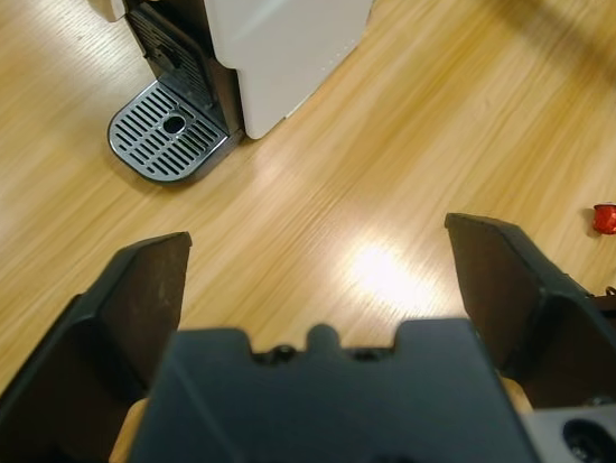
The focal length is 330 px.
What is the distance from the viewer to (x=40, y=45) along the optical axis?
0.336m

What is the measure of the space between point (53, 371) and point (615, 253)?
0.477 m

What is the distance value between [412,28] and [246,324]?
14.94 inches

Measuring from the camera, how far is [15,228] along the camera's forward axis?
283mm

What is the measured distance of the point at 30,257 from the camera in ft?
0.910

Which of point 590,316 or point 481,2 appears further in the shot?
point 481,2

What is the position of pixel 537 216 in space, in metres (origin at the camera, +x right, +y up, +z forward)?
(0.243, 0.015, 0.350)

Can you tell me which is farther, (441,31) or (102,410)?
(441,31)

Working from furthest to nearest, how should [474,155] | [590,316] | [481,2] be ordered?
1. [481,2]
2. [474,155]
3. [590,316]

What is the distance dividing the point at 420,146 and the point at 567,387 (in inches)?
12.55

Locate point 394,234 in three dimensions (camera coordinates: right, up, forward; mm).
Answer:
(85, -3, 325)

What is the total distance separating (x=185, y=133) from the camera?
299 millimetres

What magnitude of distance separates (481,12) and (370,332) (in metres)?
0.414

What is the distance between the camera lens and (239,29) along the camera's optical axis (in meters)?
0.207

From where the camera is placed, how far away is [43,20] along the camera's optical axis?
0.344 m

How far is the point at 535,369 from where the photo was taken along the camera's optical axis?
0.081 m

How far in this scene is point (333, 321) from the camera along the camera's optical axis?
11.52 inches

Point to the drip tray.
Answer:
(168, 138)
